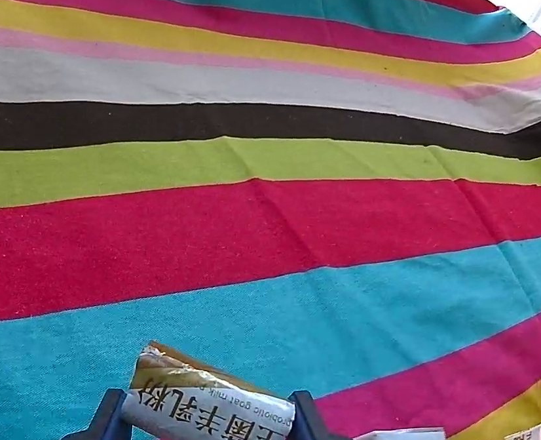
Between the silver sachet at pixel (213,423) and the striped cloth at pixel (147,233), which is nearer the lens? Tell me briefly.
It looks like the silver sachet is nearer.
Between point (371,413) and point (425,162), which is nearer the lens? Tell me briefly.
It looks like point (371,413) is nearer.
Between point (278,387) and point (453,214), which is nearer the lens? Tell me briefly.
It looks like point (278,387) is nearer.
Between point (498,316) and point (238,326), which is nearer the lens? Tell me briefly.
It looks like point (238,326) is nearer.
is the camera less than 8.5 cm away from point (460,343)
Yes or no?
no
how far apart the striped cloth at pixel (147,233) and the silver sachet at pixel (213,423)
(in centimeters) Tell me briefly.
approx 12.3 cm
How long would a straight line from point (460,343) to point (238,326) be in centimeters? Tell me briefly.
roughly 13.1 cm
